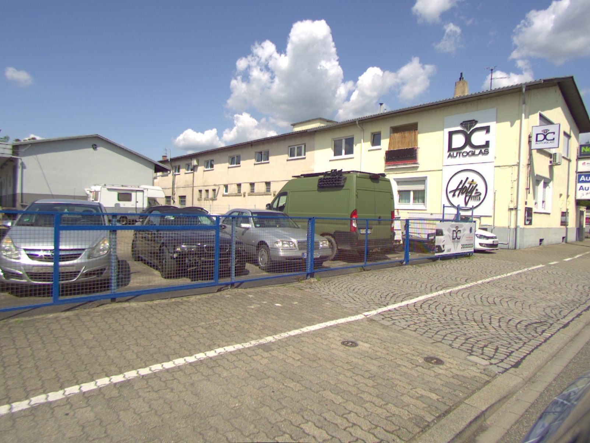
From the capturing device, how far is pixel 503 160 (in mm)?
18004

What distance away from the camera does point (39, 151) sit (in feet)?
90.6

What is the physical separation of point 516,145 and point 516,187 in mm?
1885

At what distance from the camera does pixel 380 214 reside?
10941 millimetres

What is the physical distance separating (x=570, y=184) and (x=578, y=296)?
1936cm

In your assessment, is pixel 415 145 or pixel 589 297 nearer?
pixel 589 297

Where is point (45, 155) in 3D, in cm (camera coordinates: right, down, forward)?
(-1989, -504, 2792)

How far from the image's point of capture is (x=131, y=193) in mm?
25861

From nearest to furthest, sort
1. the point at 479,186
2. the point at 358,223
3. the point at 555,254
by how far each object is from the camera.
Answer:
1. the point at 358,223
2. the point at 555,254
3. the point at 479,186

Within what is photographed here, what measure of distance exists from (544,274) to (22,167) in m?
32.7

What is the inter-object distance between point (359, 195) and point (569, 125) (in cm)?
1898

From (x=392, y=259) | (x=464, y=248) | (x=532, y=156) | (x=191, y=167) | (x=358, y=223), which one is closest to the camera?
(x=358, y=223)

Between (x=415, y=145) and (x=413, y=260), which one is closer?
(x=413, y=260)

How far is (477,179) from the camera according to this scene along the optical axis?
18.8 meters

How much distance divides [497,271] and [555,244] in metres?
13.2

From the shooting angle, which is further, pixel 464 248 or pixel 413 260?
pixel 464 248

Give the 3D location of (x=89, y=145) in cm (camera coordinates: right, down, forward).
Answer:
(-1751, -625, 3012)

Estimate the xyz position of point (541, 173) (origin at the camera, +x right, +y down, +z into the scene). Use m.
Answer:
(11.94, -2.26, 18.60)

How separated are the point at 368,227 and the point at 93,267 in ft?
20.3

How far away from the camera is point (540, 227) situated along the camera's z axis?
1872 cm

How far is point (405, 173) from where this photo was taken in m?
21.6

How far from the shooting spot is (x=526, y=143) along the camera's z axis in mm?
17340

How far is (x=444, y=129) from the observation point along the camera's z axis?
65.7 feet
